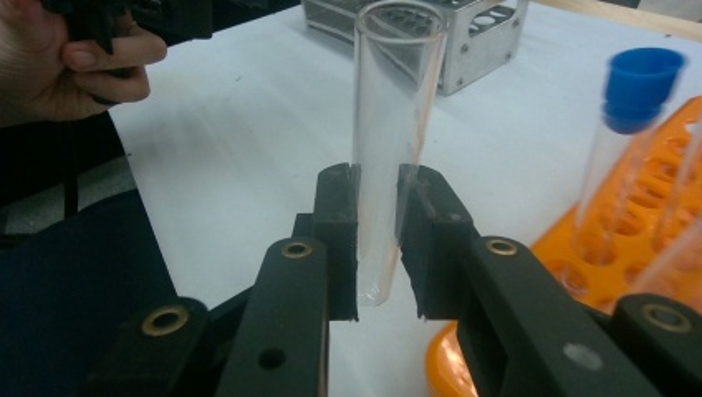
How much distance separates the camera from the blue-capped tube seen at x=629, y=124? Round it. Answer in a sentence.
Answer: The estimated depth of the blue-capped tube seen at x=629, y=124 from the camera is 10 cm.
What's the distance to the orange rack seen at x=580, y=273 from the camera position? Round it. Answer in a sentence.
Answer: The range from the camera to the orange rack seen at x=580, y=273 is 14 cm.
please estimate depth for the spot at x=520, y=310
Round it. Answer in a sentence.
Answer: The spot at x=520, y=310 appears at a camera distance of 6 cm.
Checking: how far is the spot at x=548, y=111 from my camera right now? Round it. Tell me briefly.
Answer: The depth of the spot at x=548, y=111 is 30 cm.
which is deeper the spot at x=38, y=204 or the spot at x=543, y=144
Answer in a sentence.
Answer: Between the spot at x=38, y=204 and the spot at x=543, y=144, the greater distance from the camera belongs to the spot at x=38, y=204.
